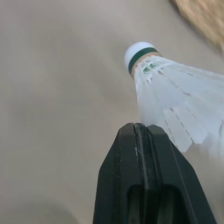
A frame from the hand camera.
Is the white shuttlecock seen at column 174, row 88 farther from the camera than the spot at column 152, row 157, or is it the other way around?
white shuttlecock seen at column 174, row 88
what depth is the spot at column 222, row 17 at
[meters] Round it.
0.22
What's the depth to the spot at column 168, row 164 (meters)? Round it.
0.06
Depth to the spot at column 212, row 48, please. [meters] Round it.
0.24
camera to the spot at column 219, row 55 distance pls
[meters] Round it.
0.24
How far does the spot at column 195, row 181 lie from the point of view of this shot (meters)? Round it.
0.06
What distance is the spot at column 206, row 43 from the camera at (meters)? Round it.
0.24
